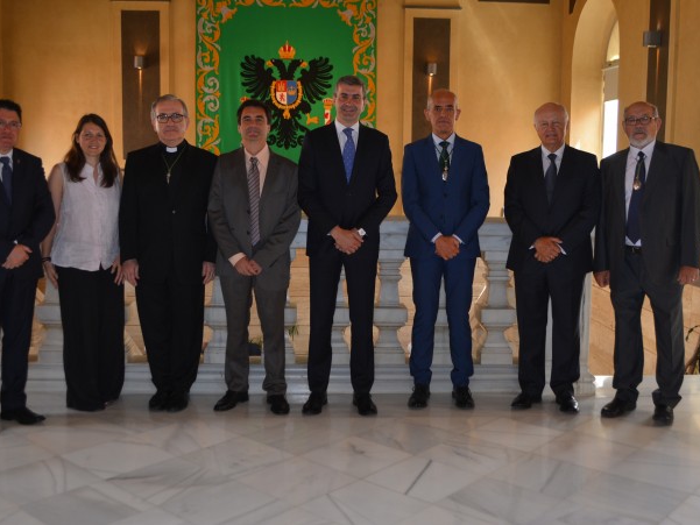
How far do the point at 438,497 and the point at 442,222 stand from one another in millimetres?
1506

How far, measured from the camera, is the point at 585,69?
37.1 ft

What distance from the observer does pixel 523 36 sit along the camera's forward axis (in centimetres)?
1166

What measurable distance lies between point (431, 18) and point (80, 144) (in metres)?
8.31

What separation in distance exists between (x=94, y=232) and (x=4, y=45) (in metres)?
8.40

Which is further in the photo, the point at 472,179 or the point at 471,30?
the point at 471,30

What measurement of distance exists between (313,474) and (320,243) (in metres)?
1.17

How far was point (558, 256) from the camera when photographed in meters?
3.94

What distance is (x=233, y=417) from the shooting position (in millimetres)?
3844

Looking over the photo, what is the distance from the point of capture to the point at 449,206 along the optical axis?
398 centimetres

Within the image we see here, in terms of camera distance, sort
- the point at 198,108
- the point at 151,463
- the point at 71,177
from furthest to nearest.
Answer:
the point at 198,108 > the point at 71,177 > the point at 151,463

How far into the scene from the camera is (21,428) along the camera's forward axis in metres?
3.66

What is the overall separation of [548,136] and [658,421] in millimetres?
1491

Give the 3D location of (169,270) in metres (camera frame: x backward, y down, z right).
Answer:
(-3.85, 0.04, -0.88)

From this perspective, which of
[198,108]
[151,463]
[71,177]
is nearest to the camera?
[151,463]

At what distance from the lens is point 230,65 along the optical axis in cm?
1108

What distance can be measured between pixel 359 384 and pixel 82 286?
4.73ft

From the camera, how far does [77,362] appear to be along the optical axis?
3.93 m

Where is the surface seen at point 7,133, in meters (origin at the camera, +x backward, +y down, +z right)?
(-3.61, -0.59, -1.56)

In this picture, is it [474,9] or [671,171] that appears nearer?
[671,171]

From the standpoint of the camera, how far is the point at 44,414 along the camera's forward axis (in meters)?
3.88

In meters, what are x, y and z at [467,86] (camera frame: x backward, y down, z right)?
(-11.58, -2.57, 1.72)

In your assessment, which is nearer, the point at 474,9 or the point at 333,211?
the point at 333,211
